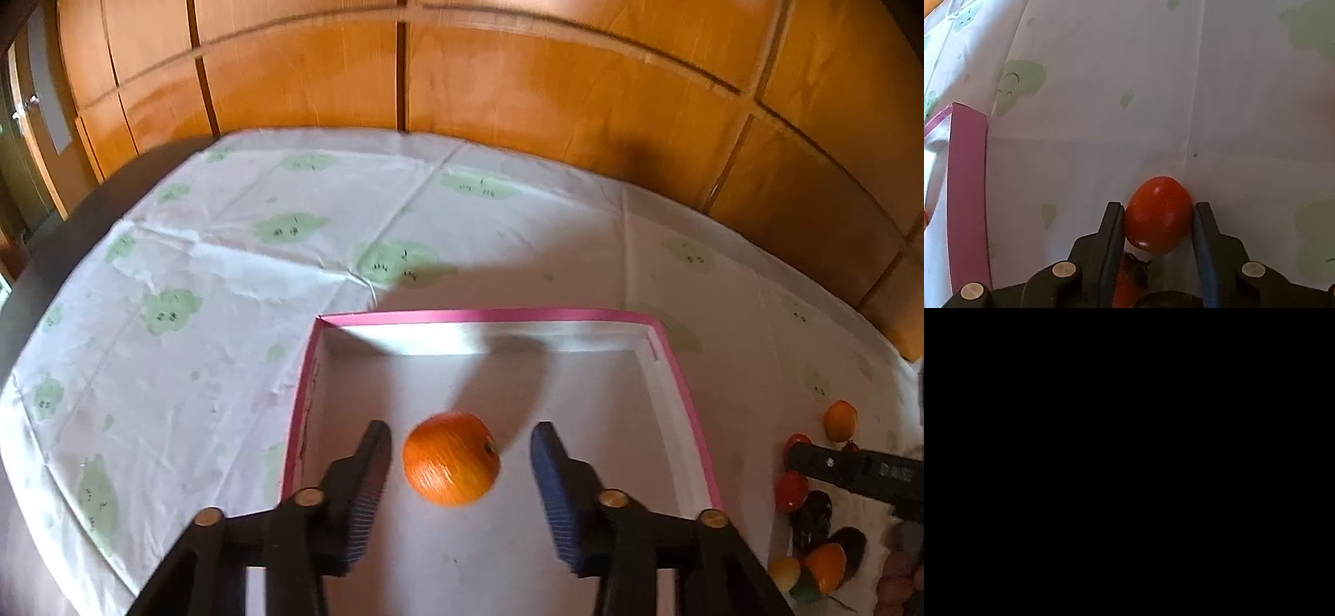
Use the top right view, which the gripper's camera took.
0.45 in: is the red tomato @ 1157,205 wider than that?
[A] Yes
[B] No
A
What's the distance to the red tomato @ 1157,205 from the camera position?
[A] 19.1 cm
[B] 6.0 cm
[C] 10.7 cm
C
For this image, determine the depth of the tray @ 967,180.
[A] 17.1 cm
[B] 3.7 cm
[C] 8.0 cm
A
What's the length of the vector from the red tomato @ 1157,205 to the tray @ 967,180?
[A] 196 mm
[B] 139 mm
B
